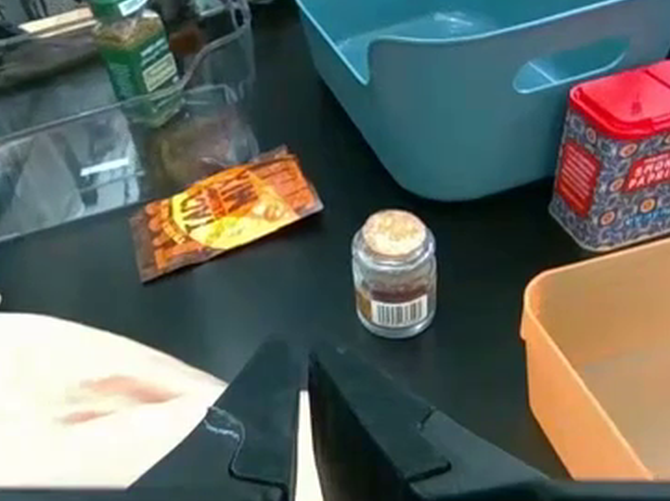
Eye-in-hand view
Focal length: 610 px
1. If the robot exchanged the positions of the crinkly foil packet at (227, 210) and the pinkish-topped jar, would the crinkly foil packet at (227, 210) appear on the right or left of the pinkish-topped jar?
Right
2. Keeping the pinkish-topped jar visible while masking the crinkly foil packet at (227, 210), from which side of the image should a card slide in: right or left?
Left
